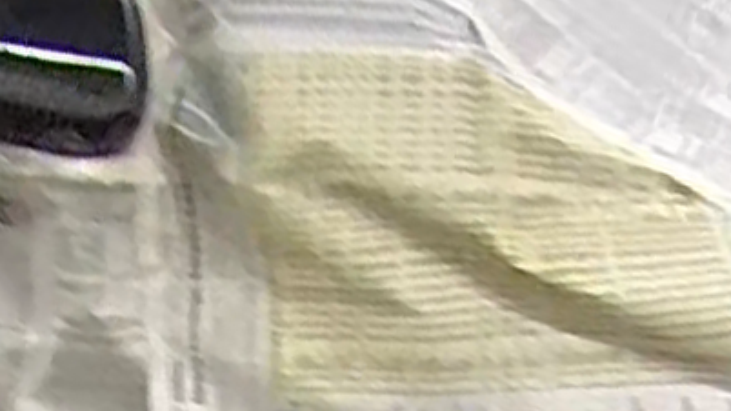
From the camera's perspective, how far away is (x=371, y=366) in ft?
3.008

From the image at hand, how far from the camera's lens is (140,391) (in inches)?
37.01

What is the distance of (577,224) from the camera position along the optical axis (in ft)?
2.921

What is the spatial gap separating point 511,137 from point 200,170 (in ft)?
0.740

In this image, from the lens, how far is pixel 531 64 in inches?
38.33

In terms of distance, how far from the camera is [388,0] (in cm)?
95.9

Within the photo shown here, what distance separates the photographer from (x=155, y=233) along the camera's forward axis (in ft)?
3.072

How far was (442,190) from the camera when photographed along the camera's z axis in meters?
0.891

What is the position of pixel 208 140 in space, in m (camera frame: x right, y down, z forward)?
(-0.114, -0.047, 0.919)

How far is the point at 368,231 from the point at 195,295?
0.481 feet

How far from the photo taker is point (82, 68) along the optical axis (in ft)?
2.998

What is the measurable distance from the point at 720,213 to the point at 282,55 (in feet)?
1.082

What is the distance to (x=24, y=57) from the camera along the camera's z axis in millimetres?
919

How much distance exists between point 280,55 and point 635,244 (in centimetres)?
27.9

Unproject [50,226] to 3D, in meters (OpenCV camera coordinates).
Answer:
(-0.226, 0.015, 0.893)

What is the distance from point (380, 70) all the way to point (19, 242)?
29.2cm

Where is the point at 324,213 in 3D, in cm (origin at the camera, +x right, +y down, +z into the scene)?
(-2.9, 0.6, 90.6)

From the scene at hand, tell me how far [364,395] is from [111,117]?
0.274 metres
